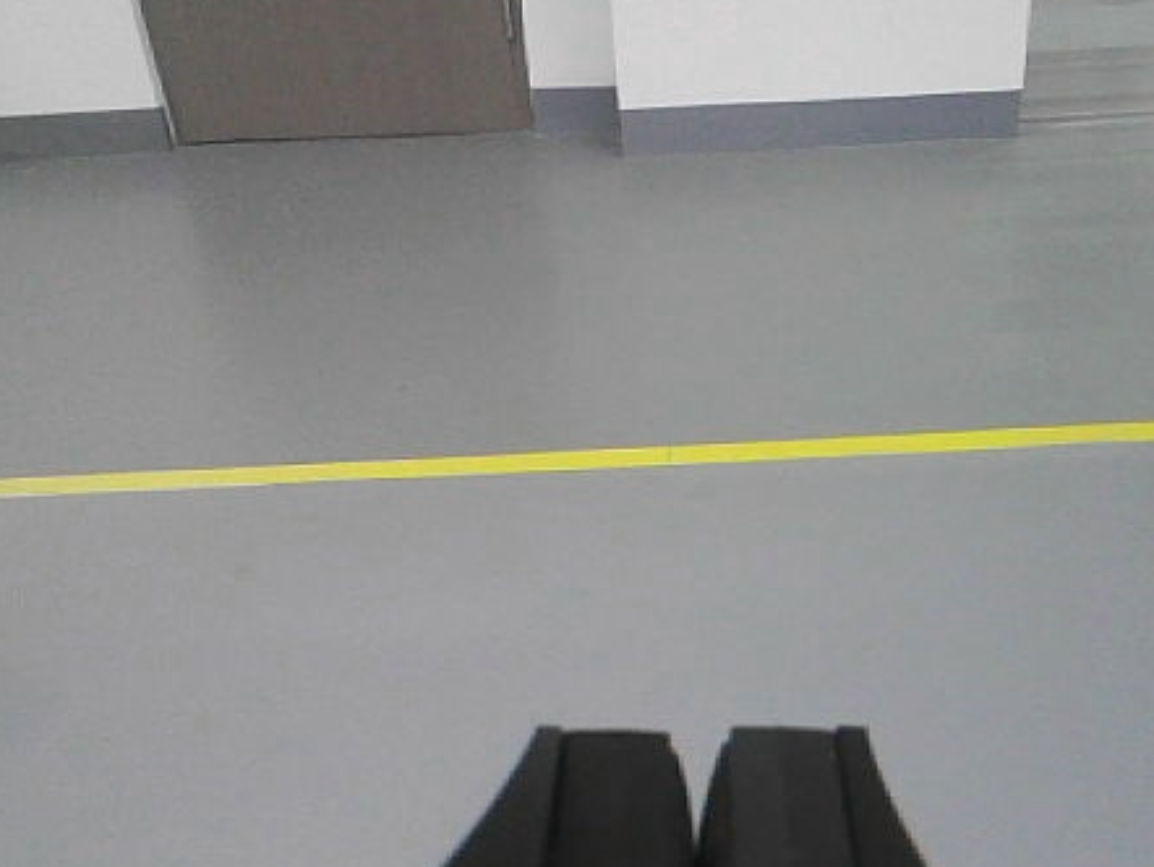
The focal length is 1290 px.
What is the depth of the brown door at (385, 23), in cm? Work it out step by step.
Actual span ≈ 91.7 cm
Opposite edges: (148, 32), (521, 19)
Span in pixels = √((521 - 148)² + (32 - 19)²) = 373 px
Distance = focal length × actual span / span in pixels = 1290 × 91.7 / 373 = 317.1 cm
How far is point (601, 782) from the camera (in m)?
0.164
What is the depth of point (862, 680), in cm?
146.4
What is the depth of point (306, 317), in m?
2.418
